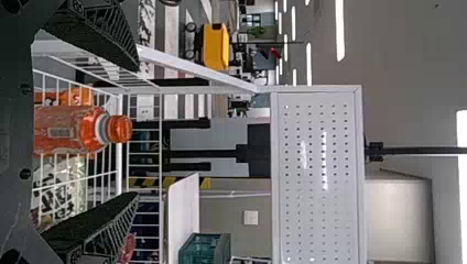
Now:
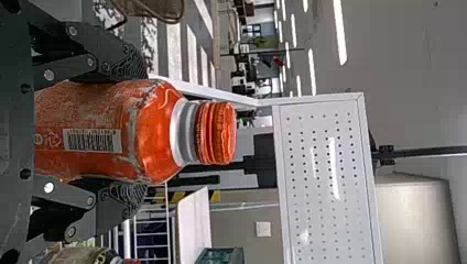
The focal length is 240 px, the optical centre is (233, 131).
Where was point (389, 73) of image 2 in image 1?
[384, 72]
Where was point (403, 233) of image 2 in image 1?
[385, 228]
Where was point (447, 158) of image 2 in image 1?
[432, 158]
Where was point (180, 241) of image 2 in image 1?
[168, 224]
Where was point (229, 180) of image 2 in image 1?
[220, 168]
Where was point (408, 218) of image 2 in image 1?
[390, 214]
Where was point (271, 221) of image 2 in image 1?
[259, 210]
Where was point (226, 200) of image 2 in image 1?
[216, 188]
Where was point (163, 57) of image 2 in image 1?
[160, 40]
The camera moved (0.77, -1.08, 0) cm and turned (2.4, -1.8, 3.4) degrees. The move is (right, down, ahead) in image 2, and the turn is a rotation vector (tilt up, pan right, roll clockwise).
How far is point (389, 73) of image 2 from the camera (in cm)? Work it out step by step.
Same point in image 1: (384, 72)
Lens distortion: small
Without the rotation = (384, 72) rotated by (-2.4, 1.8, -3.4) degrees = (390, 72)
Disparity in x = 390 − 389 = 1 px, too small to triangulate
Estimated depth ≈ 267.1 cm
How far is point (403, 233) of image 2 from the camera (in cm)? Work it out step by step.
Same point in image 1: (385, 228)
Lens distortion: small
Without the rotation = (385, 228) rotated by (-2.4, 1.8, -3.4) degrees = (405, 232)
Disparity in x = 405 − 403 = 2 px, too small to triangulate
Estimated depth ≈ 192.4 cm
